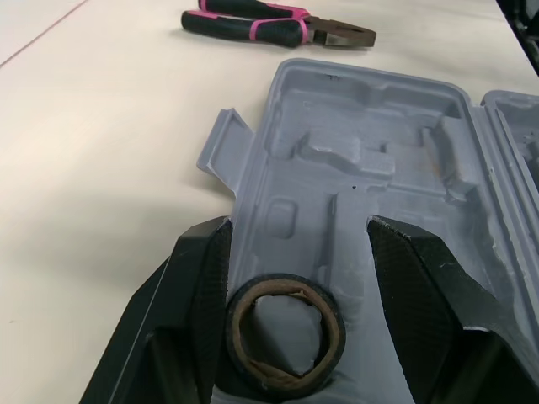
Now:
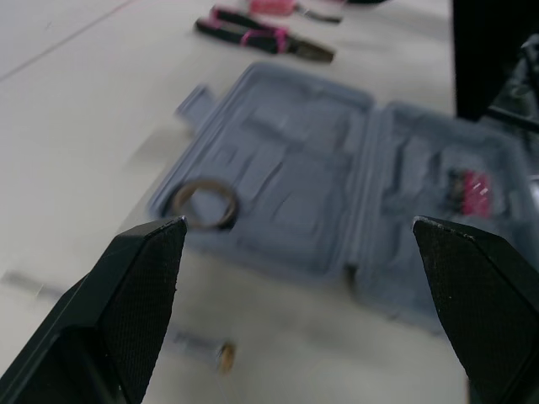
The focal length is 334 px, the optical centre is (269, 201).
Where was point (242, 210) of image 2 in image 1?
[348, 328]
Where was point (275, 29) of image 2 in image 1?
[292, 12]
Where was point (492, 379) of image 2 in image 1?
on the gripper
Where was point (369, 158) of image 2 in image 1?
[501, 188]
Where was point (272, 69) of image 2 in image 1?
[311, 67]
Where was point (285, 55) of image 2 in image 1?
[309, 47]
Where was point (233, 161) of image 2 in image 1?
[303, 229]
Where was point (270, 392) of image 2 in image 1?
out of view
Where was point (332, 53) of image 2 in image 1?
[373, 34]
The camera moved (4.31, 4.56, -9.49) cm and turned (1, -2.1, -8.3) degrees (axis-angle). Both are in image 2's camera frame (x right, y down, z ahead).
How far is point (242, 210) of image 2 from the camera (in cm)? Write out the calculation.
In image 1: (348, 328)
Lens distortion: small
With the camera's turn undone = (348, 328) rotated by (-1, 2.1, 8.3) degrees = (342, 347)
Shift in y = 347 - 210 = 137 px
Pixels from centre = 347 - 201 = 146 px
Depth = (focal length × move down - pixels from centre × move ahead) / shift = (334 × 4.56 - 146 × (-9.49)) / 137 = (1523.04 - (-1385.54)) / 137 = 2908.58 / 137 = 21.2 cm
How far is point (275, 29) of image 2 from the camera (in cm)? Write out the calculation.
In image 1: (292, 12)
Lens distortion: small
With the camera's turn undone = (292, 12) rotated by (-1, 2.1, 8.3) degrees = (331, 25)
Shift in x = 331 - 275 = 56 px
Pixels from centre = 331 - 269 = 62 px
Depth = (focal length × move right - pixels from centre × move ahead) / shift = (334 × 4.31 - 62 × (-9.49)) / 56 = (1439.54 - (-588.38)) / 56 = 2027.92 / 56 = 36.2 cm
